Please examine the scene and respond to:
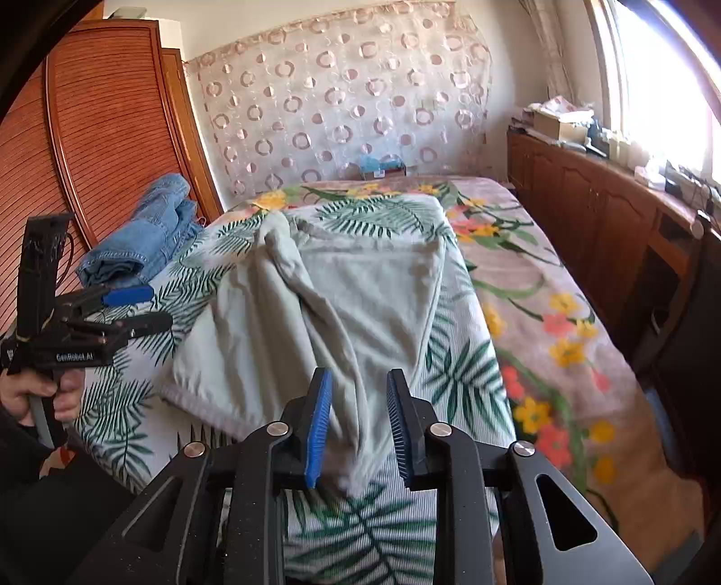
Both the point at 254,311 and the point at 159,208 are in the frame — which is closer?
the point at 254,311

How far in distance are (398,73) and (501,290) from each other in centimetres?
179.6

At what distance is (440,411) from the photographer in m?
0.163

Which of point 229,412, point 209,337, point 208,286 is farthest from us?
point 208,286

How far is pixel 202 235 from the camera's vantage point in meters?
0.498

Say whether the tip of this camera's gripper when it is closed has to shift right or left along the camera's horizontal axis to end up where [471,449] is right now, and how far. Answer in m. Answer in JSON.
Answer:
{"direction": "right", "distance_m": 0.031}

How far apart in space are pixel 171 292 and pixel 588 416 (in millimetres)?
705

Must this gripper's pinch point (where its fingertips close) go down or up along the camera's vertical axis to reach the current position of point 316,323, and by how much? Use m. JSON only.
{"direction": "up", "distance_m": 0.028}

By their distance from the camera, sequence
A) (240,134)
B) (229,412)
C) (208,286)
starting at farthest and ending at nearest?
(240,134)
(208,286)
(229,412)

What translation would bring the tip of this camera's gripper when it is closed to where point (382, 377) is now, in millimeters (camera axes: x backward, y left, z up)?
(-56, -16, -6)

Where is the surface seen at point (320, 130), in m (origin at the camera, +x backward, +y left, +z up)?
(-1.763, 0.276, 1.356)

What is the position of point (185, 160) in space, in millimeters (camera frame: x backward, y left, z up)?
(-1102, 884, 786)

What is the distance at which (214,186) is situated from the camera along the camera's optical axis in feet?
6.893

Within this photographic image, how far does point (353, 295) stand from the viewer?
0.258 m

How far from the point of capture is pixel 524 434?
36.9 centimetres

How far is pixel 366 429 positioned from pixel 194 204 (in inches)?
21.74

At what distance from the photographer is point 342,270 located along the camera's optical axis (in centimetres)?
29.6

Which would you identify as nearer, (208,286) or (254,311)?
(254,311)

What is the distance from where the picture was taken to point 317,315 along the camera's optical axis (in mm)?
234

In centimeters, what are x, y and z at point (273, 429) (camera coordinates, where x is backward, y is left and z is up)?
(-7.8, 2.5, -3.5)

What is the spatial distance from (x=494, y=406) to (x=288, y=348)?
5.93 inches

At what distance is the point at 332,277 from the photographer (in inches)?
11.25

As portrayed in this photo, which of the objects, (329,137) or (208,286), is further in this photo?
(329,137)

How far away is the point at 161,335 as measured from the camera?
26.7 centimetres

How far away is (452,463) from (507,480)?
2.1 cm

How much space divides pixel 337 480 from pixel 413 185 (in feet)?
4.503

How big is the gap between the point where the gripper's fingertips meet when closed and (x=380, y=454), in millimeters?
51
